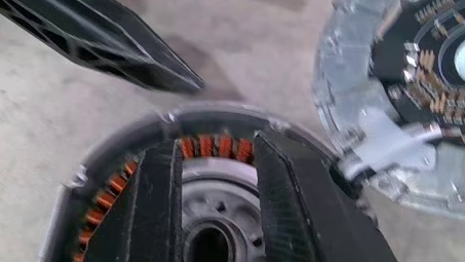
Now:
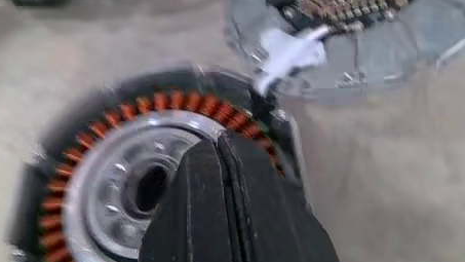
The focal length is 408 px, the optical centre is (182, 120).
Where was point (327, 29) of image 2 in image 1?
[441, 132]
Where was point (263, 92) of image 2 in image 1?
[349, 176]
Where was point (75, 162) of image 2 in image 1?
[117, 192]
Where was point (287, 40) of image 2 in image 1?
[392, 131]
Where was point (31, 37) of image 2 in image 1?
hidden
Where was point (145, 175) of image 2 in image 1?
[199, 231]
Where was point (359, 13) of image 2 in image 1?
out of view
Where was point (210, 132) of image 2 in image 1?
hidden
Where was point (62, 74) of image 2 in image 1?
hidden
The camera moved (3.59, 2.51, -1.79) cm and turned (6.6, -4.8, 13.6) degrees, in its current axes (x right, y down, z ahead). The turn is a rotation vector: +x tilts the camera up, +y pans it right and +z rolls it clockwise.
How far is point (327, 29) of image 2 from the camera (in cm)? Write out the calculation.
In image 1: (441, 132)
Lens distortion: small
Corrected for the turn = (441, 132) rotated by (-6.6, 4.8, -13.6) degrees = (493, 112)
Parallax in x = 493 - 327 = 166 px
Pixels from centre = 493 - 182 = 311 px
Depth = (focal length * move right - pixels from centre * move ahead) / parallax = (408 * 3.59 - 311 * (-1.79)) / 166 = (1464.72 - (-556.69)) / 166 = 2021.41 / 166 = 12.2 cm
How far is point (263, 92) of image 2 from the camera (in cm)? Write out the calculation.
In image 1: (349, 176)
Lens distortion: small
Corrected for the turn = (349, 176) rotated by (-6.6, 4.8, -13.6) degrees = (408, 180)
Parallax in x = 408 - 263 = 145 px
Pixels from centre = 408 - 182 = 226 px
Depth = (focal length * move right - pixels from centre * move ahead) / parallax = (408 * 3.59 - 226 * (-1.79)) / 145 = (1464.72 - (-404.54)) / 145 = 1869.26 / 145 = 12.9 cm
